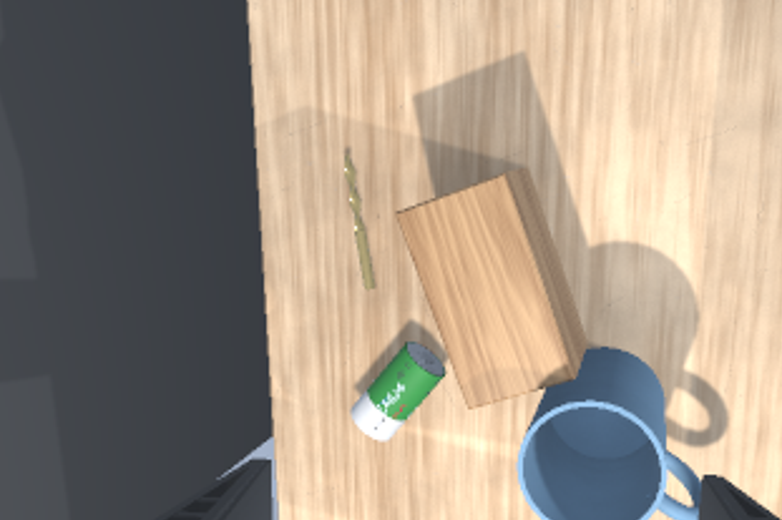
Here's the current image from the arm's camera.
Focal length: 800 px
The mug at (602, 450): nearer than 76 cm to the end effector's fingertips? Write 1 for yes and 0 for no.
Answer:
1
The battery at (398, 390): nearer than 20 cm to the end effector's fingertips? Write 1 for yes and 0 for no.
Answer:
0
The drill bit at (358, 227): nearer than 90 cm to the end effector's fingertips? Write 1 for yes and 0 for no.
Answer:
1
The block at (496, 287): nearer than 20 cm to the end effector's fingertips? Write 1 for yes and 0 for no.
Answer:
0
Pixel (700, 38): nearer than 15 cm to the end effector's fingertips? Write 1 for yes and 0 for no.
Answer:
0
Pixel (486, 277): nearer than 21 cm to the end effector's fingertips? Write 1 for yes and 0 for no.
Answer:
0
